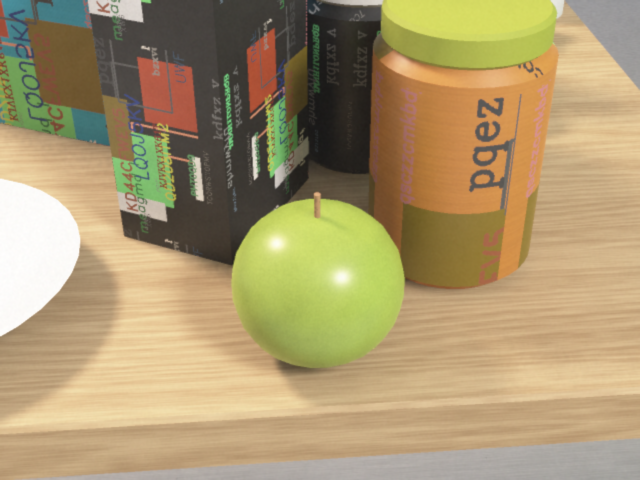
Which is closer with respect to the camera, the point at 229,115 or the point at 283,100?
the point at 229,115

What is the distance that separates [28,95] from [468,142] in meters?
0.286

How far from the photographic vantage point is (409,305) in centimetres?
41.5

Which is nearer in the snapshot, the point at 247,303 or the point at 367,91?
the point at 247,303

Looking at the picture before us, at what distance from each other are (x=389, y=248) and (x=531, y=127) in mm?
81

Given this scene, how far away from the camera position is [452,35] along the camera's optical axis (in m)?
0.355

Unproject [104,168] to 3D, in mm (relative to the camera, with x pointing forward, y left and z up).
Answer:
(516, 120, 40)

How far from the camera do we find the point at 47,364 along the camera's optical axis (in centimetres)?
38.5

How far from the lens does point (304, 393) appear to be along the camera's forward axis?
370 millimetres

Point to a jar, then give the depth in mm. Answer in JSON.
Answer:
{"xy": [460, 133], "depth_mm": 372}

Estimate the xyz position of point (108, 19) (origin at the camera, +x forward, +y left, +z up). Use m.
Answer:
(0.392, 0.090, 0.093)

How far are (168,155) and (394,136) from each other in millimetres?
104

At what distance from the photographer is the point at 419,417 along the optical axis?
0.369 metres

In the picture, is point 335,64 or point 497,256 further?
point 335,64

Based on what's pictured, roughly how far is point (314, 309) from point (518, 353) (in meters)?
0.100

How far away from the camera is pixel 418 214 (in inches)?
15.76

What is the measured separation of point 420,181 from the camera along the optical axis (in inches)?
15.39

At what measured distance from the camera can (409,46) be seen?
36.6cm
